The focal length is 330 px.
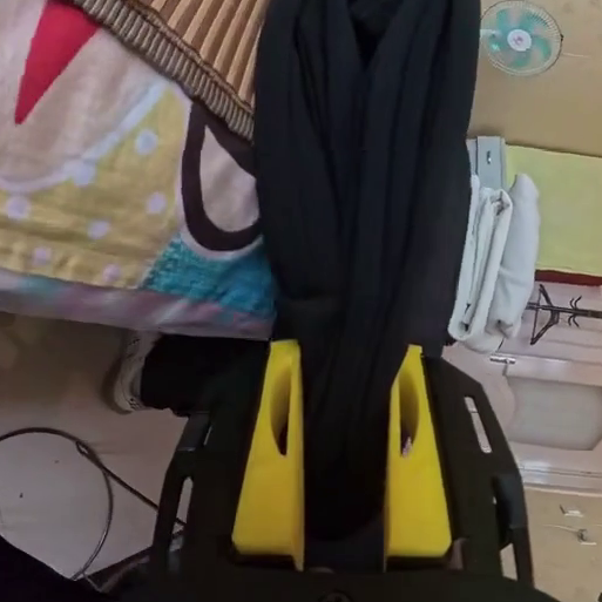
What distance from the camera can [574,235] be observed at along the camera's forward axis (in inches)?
64.29

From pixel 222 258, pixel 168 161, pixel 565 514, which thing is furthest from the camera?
pixel 565 514

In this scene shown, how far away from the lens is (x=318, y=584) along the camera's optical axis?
4.3 centimetres

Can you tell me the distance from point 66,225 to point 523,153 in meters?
2.529

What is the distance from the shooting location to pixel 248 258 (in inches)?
5.83

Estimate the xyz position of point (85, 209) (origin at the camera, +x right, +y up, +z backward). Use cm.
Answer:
(-6.1, 2.7, -8.3)

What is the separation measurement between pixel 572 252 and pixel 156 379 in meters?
2.277

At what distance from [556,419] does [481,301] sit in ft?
6.722

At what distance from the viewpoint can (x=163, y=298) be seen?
0.136 metres

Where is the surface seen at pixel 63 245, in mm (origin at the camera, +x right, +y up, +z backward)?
(-70, 18, -85)

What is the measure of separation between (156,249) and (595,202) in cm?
252.1

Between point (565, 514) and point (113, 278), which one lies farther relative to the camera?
point (565, 514)

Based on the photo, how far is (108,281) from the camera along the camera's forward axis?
0.347 feet

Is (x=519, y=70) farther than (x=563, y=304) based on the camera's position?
No

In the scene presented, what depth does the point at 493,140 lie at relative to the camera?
180.5 centimetres

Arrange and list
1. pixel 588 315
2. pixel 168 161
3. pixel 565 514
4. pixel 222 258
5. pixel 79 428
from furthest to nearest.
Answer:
1. pixel 588 315
2. pixel 565 514
3. pixel 79 428
4. pixel 222 258
5. pixel 168 161

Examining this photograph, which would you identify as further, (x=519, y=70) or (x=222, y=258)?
(x=519, y=70)

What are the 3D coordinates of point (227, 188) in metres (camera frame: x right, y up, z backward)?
(-0.028, 0.042, -0.120)

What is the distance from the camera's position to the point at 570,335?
1788 millimetres

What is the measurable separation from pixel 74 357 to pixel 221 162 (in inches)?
23.52

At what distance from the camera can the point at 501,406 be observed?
195.7 cm

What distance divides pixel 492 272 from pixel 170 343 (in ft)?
2.053

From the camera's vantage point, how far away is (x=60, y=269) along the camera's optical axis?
0.294 feet
